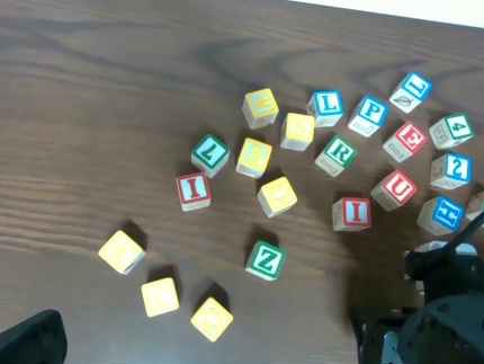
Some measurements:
**Question:** In pixel coordinates with the origin at the top-left and y increasing downward, which has the larger y value: the yellow wooden cube at column 123, row 252 or the block at column 213, row 319?
**Answer:** the block

**Question:** Horizontally in the camera view, the space between the yellow wooden cube at column 123, row 252 and the block at column 213, row 319 lies on which side of the block at column 213, row 319, left or right?
**Answer:** left

**Question:** Would denying that the yellow wooden cube at column 123, row 252 is to the left of the block at column 213, row 319 be a mistake?
**Answer:** yes

